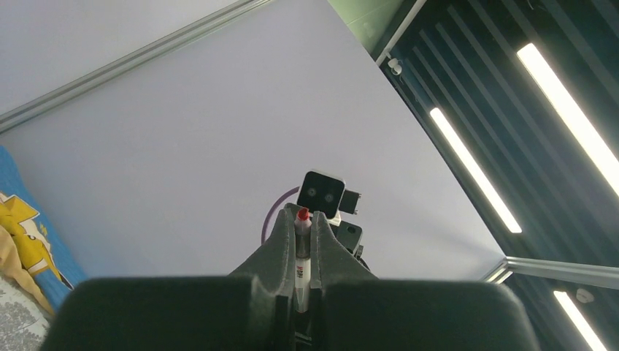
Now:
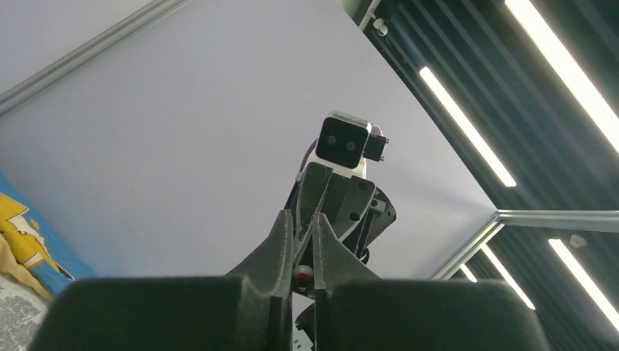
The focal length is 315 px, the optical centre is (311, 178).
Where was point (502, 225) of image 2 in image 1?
[510, 273]
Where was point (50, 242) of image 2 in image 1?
[55, 249]
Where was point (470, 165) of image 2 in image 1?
[476, 208]
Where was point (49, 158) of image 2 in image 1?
[66, 165]
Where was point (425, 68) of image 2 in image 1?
[436, 109]
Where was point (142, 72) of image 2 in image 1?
[167, 91]
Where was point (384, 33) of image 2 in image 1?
[398, 72]
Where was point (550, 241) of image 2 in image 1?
[555, 293]
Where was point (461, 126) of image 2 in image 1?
[469, 168]
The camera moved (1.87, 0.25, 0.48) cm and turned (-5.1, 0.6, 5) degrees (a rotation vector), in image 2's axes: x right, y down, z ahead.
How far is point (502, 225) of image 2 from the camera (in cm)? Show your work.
In image 1: (510, 273)
Lens distortion: small
With the camera's turn undone = (510, 273) rotated by (5.1, -0.6, -5) degrees = (508, 226)
Shift in x = 508 - 502 = 6 px, too small to triangulate
Depth ≈ 89.8 cm
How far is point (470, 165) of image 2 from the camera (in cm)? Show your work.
In image 1: (476, 208)
Lens distortion: small
With the camera's turn undone = (476, 208) rotated by (5.1, -0.6, -5) degrees = (472, 166)
Shift in x = 472 - 470 = 2 px, too small to triangulate
Depth ≈ 283.2 cm
